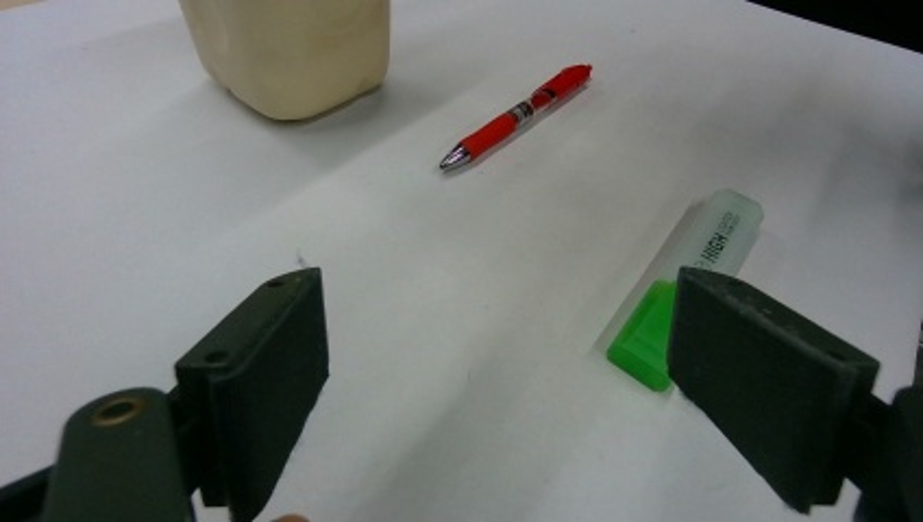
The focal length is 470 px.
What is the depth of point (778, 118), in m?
0.31
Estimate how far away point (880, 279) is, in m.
0.22
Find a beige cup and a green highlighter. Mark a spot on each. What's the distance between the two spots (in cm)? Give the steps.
Beige cup: pixel (292, 53), depth ≈ 21.5 cm
Green highlighter: pixel (712, 244), depth ≈ 20.3 cm
Difference in the image plane ≈ 20.5 cm
Depth difference = 21.5 - 20.3 = 1.2 cm
Straight-line distance = √(difference in the image plane² + depth difference²) = √(20.5² + 1.2²) = 20.5 cm
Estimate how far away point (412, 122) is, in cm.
26.3
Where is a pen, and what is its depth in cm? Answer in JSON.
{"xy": [571, 77], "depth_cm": 29.3}
